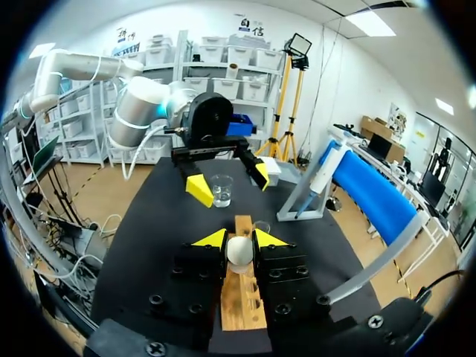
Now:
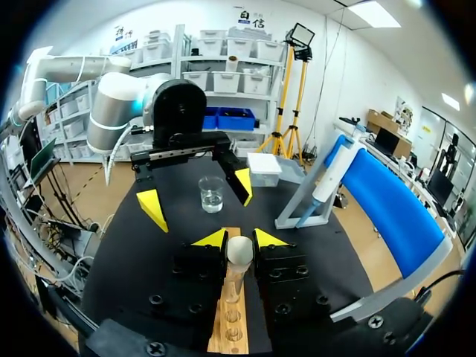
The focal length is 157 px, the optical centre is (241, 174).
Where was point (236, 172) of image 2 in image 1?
[256, 165]
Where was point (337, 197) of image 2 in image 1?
[330, 200]
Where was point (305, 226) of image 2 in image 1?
[303, 219]
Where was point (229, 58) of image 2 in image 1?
[230, 65]
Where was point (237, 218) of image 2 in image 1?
[243, 212]
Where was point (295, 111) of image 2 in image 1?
[291, 118]
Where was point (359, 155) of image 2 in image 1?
[346, 156]
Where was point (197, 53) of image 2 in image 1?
[198, 59]
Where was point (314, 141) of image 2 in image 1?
[309, 147]
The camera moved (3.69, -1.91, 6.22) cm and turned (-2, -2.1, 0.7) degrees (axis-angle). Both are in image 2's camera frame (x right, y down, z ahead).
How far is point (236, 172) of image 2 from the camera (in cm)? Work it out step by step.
In image 1: (256, 165)
Lens distortion: small
Corrected for the turn = (256, 165) rotated by (2, 2.1, -0.7) degrees = (262, 159)
Parallax in x = 262 - 236 = 26 px
Pixels from centre = 262 - 241 = 21 px
Depth = (focal length · move right - pixels from centre · move ahead) / parallax = (157 · 3.69 - 21 · 6.22) / 26 = (579.33 - 130.62) / 26 = 448.71 / 26 = 17.3 cm
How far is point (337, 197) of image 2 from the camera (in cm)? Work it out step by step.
In image 1: (330, 200)
Lens distortion: too large to triangulate
Depth ≈ 162.5 cm
